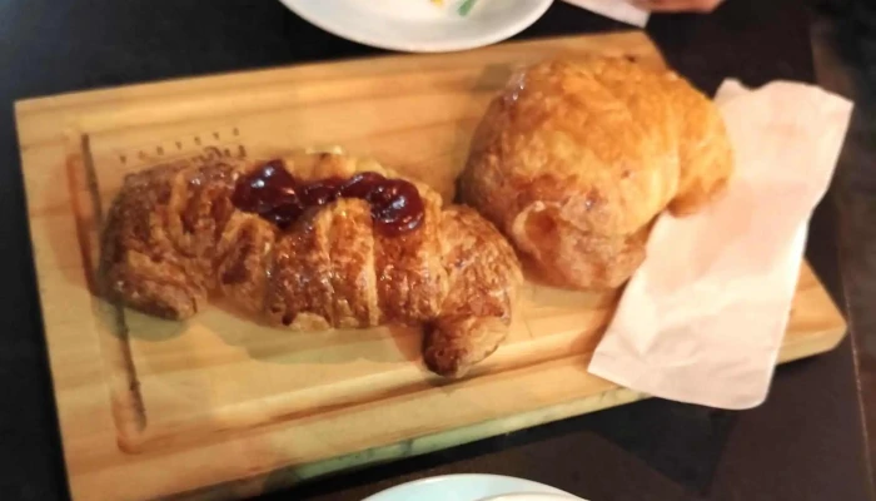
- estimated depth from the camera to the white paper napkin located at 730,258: 54.1 centimetres
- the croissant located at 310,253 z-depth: 46.8 centimetres
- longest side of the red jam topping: 6.9 centimetres
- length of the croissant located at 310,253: 15.0 centimetres
